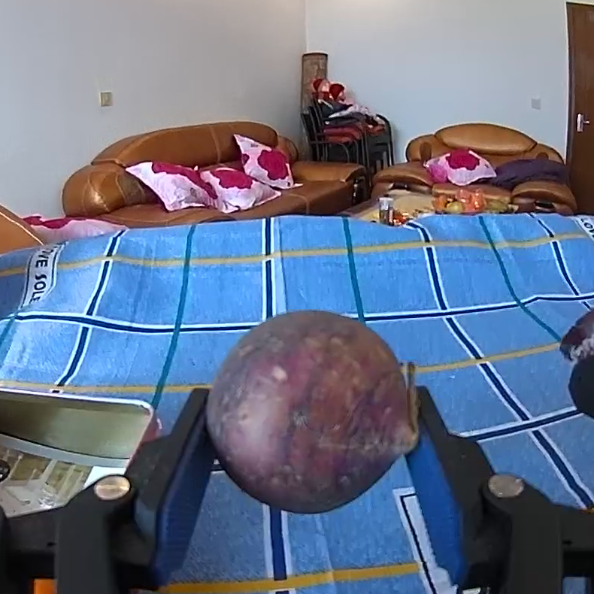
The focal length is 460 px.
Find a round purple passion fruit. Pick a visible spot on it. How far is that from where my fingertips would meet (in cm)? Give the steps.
Where the fingertips would meet: at (307, 402), depth ≈ 13.1 cm
Round purple passion fruit: at (311, 404), depth ≈ 9.0 cm
Ahead = object depth - fingertip depth = 9.0 - 13.1 = -4.1 cm
Right of the fingertips ≈ 0.1 cm
Down from the fingertips ≈ -1.0 cm
Total distance = √(ahead² + right² + down²) = √((-4.1)² + 0.1² + (-1.0)²) = 4.2 cm
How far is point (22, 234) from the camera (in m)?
0.981
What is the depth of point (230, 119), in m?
3.487
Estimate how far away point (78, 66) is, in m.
2.222
